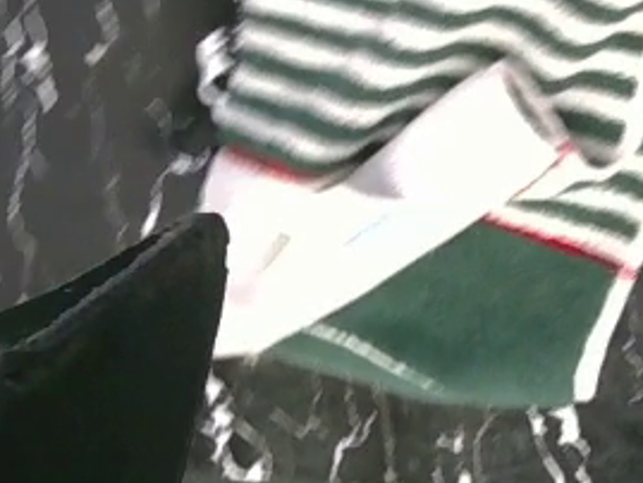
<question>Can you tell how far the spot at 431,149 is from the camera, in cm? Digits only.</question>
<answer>32</answer>
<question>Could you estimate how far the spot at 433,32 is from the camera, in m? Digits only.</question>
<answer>0.31</answer>
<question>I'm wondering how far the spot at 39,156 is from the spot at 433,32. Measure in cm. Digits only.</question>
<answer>21</answer>
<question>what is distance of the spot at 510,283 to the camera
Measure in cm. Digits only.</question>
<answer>35</answer>
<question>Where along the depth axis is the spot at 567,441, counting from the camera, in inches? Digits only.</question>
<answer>15</answer>
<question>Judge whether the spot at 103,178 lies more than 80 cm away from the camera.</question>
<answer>No.</answer>
